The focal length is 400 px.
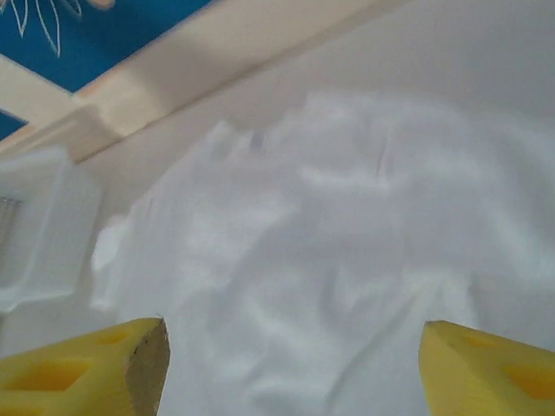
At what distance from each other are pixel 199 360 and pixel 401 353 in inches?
9.65

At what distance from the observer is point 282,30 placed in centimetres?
52.4

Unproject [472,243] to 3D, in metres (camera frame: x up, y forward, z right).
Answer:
(-0.032, 0.352, 0.176)

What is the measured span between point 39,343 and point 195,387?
36.8 centimetres

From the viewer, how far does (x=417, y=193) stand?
0.394 metres

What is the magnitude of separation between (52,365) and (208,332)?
16.97 inches

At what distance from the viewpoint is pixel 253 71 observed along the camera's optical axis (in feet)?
1.930

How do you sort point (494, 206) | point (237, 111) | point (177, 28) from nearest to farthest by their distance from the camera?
point (494, 206) → point (177, 28) → point (237, 111)

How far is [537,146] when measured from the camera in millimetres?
345

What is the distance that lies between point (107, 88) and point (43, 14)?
0.140m

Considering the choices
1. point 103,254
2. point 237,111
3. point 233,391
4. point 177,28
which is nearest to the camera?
point 233,391

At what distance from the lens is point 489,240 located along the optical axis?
34.5 cm

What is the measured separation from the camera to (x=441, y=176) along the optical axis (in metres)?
0.386

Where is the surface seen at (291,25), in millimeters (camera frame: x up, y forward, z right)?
(243, 517, 18)

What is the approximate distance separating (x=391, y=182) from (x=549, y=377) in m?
0.356

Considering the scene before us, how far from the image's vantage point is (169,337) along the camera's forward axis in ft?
1.705

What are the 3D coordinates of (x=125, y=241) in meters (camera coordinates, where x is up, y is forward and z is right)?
(-0.053, 0.635, -0.242)

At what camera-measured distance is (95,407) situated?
0.210ft

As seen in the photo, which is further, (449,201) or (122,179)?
(122,179)

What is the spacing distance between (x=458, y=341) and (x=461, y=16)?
1.497 feet

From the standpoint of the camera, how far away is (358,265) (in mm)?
406

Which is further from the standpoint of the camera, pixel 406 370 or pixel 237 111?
pixel 237 111

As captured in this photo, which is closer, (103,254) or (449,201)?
(449,201)
